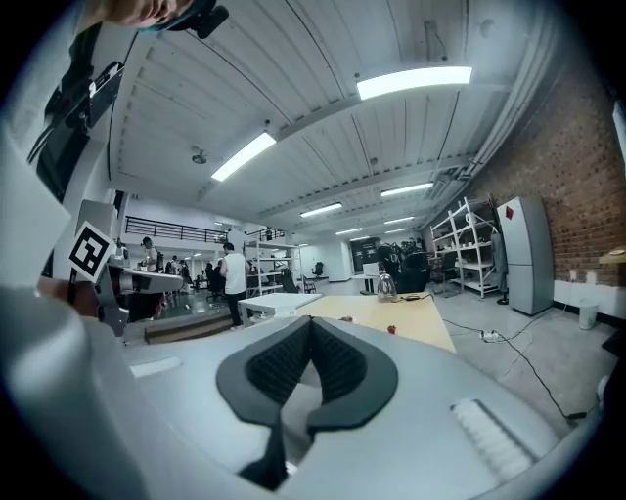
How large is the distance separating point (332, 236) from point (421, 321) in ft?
16.880

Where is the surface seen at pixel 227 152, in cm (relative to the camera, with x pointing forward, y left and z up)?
(185.3, 130.4, 140.1)

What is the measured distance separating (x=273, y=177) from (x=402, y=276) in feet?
8.955

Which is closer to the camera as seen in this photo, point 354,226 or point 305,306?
point 305,306

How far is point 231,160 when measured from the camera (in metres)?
1.576

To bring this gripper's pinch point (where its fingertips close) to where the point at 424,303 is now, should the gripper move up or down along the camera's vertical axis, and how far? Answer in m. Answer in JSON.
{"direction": "down", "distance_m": 0.339}

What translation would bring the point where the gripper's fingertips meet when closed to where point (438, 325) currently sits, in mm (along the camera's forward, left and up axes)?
(385, -564, -308)

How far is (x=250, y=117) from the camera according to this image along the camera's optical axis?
1.376 meters

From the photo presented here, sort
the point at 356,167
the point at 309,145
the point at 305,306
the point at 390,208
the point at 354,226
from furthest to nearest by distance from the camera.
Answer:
the point at 354,226
the point at 390,208
the point at 356,167
the point at 309,145
the point at 305,306

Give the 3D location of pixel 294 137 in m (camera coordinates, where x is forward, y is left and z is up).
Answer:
(1.601, 0.228, 1.344)

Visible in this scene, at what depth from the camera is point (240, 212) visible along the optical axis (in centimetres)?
401.5

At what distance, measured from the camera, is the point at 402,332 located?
0.538 metres

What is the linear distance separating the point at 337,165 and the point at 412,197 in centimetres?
302.6

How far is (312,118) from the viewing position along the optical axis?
1422mm

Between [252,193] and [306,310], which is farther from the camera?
[252,193]

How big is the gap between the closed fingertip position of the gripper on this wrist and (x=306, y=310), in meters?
1.117

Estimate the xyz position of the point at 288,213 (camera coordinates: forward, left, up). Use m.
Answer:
(4.516, 0.784, 0.981)

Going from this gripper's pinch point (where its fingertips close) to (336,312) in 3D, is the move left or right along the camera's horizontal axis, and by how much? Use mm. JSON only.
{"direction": "right", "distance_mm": 173}

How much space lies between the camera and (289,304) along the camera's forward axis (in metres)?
1.324

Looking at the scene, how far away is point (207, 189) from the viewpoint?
8.236 ft

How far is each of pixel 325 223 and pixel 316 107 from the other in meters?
3.863

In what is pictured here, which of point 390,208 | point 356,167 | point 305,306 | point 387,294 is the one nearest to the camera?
point 387,294

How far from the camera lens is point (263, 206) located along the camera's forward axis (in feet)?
13.045

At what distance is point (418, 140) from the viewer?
5.981 ft

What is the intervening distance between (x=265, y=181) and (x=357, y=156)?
1.837 m

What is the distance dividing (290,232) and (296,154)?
10.481 feet
